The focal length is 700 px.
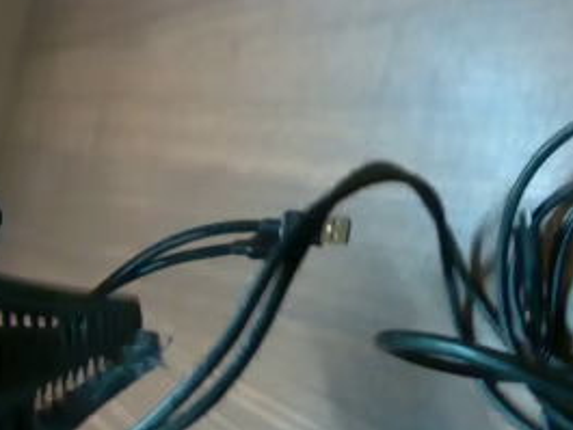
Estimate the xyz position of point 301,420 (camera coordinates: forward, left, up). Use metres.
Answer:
(0.416, -0.011, -0.120)

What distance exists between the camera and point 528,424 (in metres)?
0.293

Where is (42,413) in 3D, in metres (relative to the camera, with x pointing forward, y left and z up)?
(0.303, 0.094, -0.079)

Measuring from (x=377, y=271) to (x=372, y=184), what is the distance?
5.0 centimetres

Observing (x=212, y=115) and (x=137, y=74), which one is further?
(x=137, y=74)

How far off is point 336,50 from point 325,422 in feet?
0.747

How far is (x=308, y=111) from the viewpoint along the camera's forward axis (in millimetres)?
461

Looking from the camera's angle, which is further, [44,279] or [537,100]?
[44,279]

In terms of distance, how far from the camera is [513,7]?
343mm

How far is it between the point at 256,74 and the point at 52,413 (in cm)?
28.7

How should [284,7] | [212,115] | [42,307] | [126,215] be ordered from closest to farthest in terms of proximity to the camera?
[42,307] → [284,7] → [212,115] → [126,215]

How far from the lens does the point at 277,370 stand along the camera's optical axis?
1.443ft

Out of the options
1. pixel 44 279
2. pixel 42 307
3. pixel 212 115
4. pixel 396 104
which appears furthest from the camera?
pixel 44 279

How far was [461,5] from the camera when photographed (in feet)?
1.219

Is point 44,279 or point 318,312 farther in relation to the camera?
point 44,279

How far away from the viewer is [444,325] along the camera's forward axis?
345 millimetres

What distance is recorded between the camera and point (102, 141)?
0.690 meters

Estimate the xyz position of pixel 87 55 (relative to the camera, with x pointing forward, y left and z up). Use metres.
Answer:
(0.759, 0.194, 0.162)

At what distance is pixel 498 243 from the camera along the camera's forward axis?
0.319 meters

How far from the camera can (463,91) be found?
0.360m

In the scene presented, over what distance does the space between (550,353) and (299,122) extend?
235 mm

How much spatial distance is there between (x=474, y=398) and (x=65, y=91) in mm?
594

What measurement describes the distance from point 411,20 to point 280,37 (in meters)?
0.125
